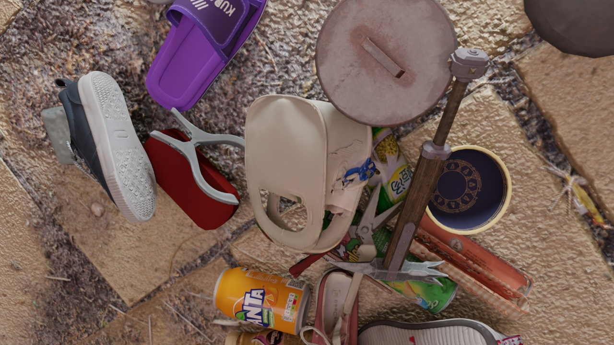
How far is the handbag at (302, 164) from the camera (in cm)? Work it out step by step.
Edge pixels: (309, 99), (309, 253)
True size across the view: about 20.1 cm
Size in pixels = 253 - 99 = 154 px
Focal length: about 440 px
Distance = focal length * true size / size in pixels = 440 * 20.1 / 154 = 57.4 cm
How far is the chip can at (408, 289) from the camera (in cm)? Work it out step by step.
Edge pixels: (344, 240), (449, 304)
True size across the view: about 17.5 cm
Size in pixels = sqrt((449 - 344)^2 + (304 - 240)^2) = 123 px
Distance = focal length * true size / size in pixels = 440 * 17.5 / 123 = 62.6 cm
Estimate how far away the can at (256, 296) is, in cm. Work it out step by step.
Edge pixels: (215, 285), (309, 310)
True size across the view: about 15.3 cm
Size in pixels = sqrt((309 - 215)^2 + (310 - 285)^2) = 97 px
Distance = focal length * true size / size in pixels = 440 * 15.3 / 97 = 69.4 cm
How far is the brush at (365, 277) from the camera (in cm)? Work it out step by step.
Edge pixels: (325, 254), (391, 294)
True size across the view: about 11.2 cm
Size in pixels = sqrt((391 - 325)^2 + (294 - 254)^2) = 77 px
Distance = focal length * true size / size in pixels = 440 * 11.2 / 77 = 64.0 cm
